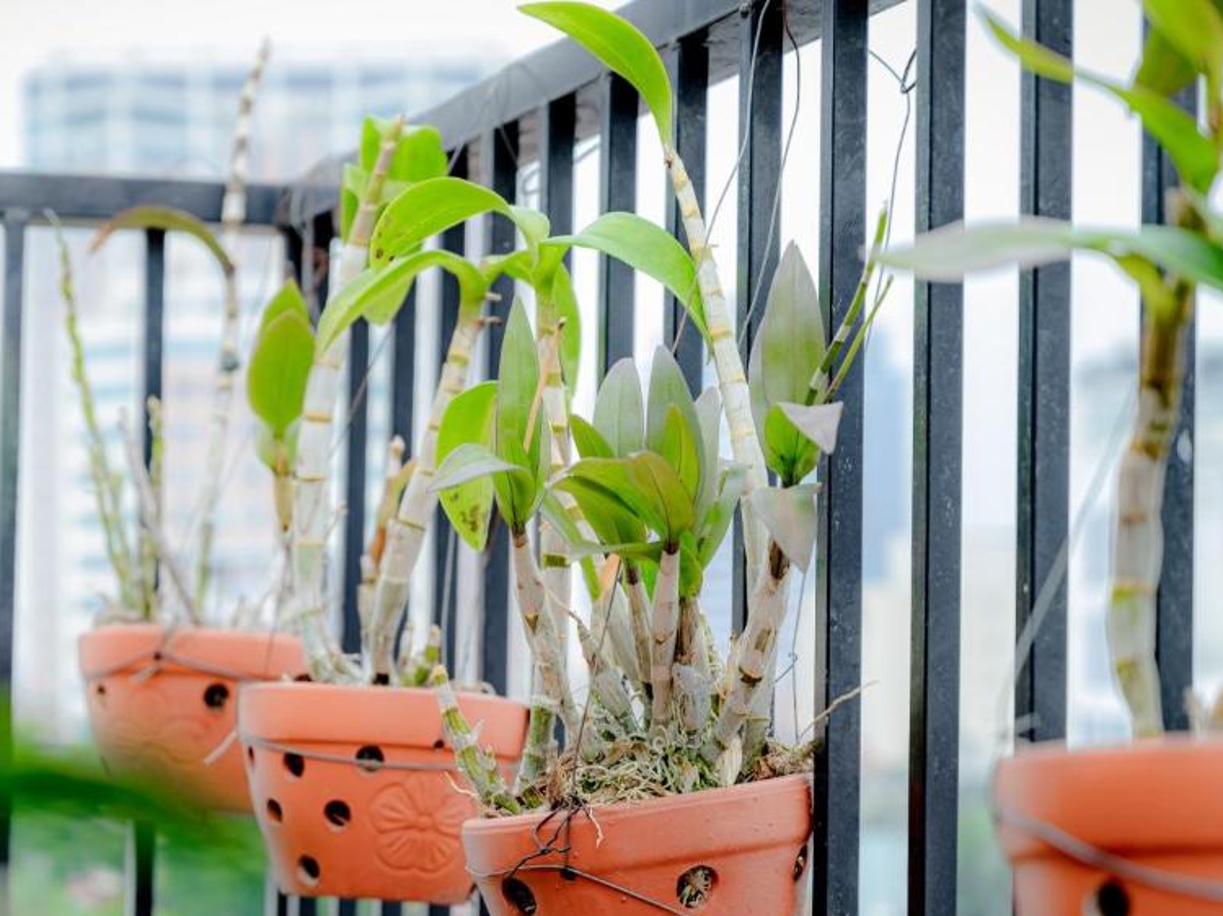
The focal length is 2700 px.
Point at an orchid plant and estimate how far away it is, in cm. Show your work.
Pixel: (155, 548)
Edge pixels: (139, 618), (264, 43)
Apparent size = √((264 − 139)² + (618 − 43)²) = 588 px
Real size ≈ 40.1 cm
Depth = focal length × real size ÷ apparent size = 2700 × 40.1 ÷ 588 = 184.1 cm
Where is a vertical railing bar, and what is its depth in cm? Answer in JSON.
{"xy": [0, 636], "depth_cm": 190.7}
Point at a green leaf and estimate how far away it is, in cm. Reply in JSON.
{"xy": [1064, 243], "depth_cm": 104.5}
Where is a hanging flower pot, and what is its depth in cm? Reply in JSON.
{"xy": [651, 908], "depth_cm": 125.4}
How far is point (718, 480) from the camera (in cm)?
126.5
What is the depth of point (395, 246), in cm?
134.1
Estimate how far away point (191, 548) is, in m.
1.824
